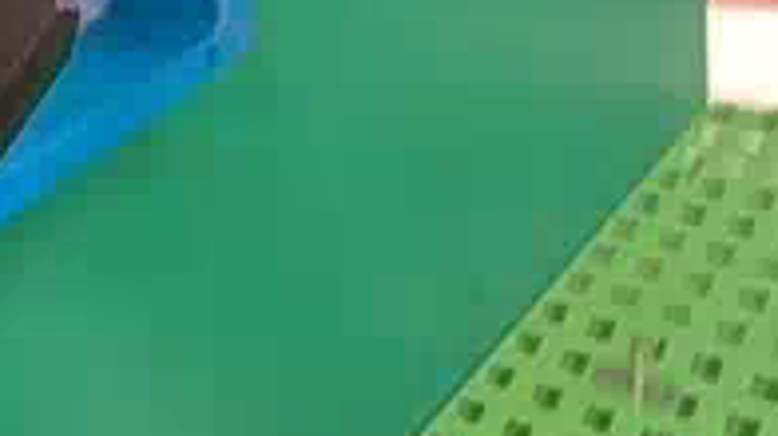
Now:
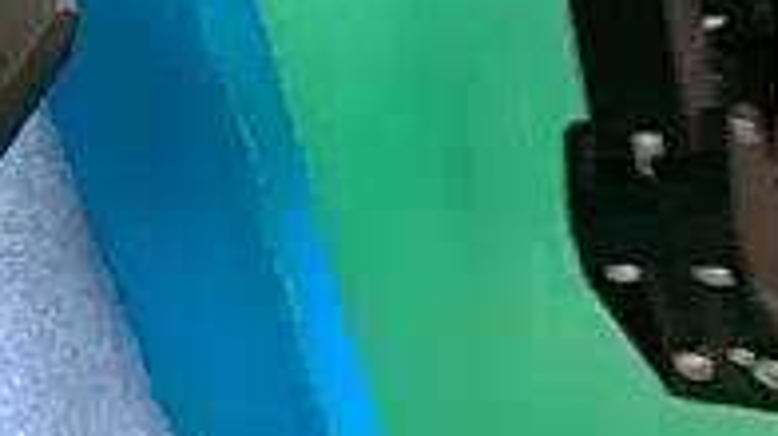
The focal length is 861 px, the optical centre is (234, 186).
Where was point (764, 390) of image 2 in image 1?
out of view
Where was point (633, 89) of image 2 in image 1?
out of view
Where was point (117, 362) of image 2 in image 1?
out of view
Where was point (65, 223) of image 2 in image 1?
out of view
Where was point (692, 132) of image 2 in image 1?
out of view
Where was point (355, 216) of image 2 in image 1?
out of view
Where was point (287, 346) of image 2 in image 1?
out of view
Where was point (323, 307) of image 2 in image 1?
out of view
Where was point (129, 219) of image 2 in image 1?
out of view
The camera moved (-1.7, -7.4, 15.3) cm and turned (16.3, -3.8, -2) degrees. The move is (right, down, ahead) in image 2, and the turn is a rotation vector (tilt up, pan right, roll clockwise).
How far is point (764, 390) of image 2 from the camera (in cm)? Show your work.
Match in image 1: out of view, so can't triangulate
Depth: about 13.6 cm
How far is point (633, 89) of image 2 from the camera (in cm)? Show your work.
Match in image 1: out of view, so can't triangulate
Depth: about 12.7 cm
